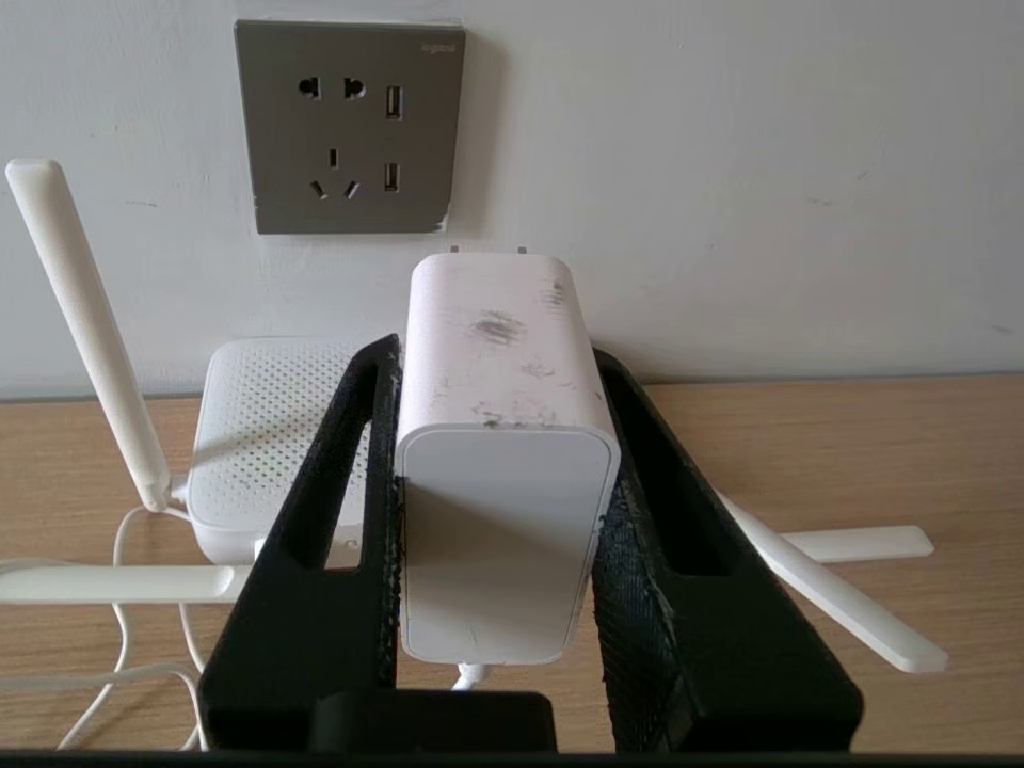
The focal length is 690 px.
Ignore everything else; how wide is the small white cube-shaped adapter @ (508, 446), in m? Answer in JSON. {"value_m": 0.030}
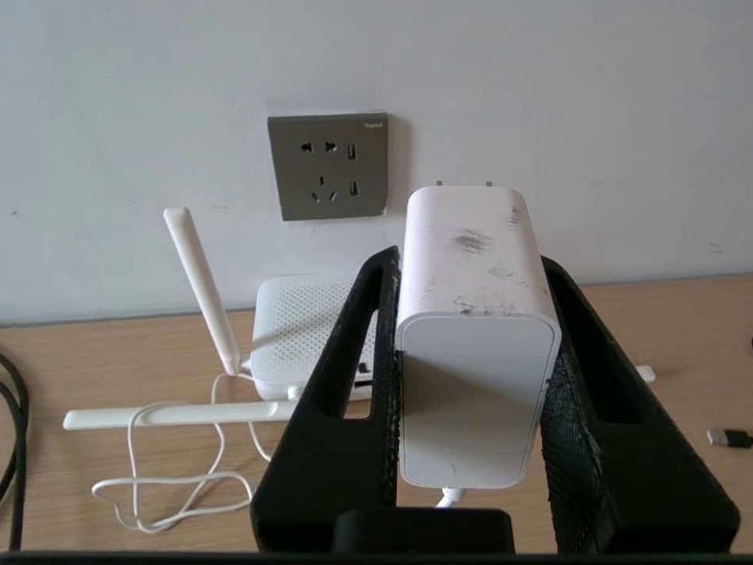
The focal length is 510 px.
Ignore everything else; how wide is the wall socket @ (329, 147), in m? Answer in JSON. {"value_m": 0.084}
